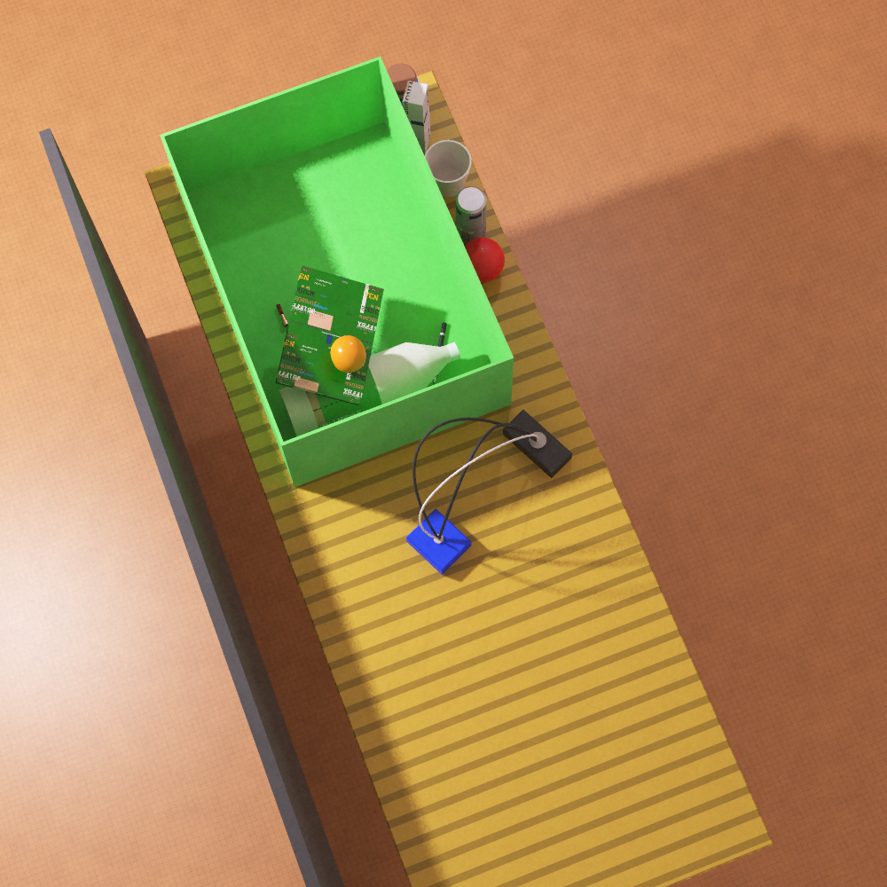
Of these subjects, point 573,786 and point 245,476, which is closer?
point 573,786

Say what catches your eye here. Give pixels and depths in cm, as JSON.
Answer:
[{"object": "book", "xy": [320, 326], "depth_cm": 302.6}, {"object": "cup", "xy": [449, 166], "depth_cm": 324.9}]

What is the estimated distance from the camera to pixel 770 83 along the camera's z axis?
411.5 centimetres

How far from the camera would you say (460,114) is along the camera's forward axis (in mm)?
4102

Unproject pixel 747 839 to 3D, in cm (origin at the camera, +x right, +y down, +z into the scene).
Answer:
(48.5, 63.2, 286.6)

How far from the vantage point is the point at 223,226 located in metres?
3.23

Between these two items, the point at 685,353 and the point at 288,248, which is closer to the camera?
the point at 288,248

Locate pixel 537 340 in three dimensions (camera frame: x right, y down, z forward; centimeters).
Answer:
(16.4, -18.1, 314.8)

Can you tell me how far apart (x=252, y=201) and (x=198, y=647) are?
992mm

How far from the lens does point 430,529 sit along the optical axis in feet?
9.87

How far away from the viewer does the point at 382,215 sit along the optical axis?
322.7cm

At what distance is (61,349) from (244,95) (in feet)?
2.40

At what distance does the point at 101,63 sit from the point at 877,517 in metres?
2.03

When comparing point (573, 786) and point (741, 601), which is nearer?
point (573, 786)

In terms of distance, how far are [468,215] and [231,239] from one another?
442 millimetres

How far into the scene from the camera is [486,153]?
4069mm

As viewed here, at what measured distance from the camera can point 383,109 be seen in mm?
3241

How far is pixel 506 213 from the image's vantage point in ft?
13.19
